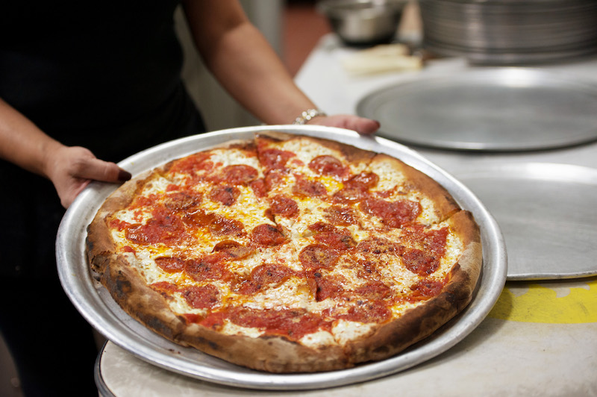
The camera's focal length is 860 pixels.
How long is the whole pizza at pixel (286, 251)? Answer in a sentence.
Based on the photo, the length of the whole pizza at pixel (286, 251) is estimated at 42.3 cm.
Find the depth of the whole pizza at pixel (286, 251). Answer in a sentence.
The whole pizza at pixel (286, 251) sits 93.3 cm from the camera.
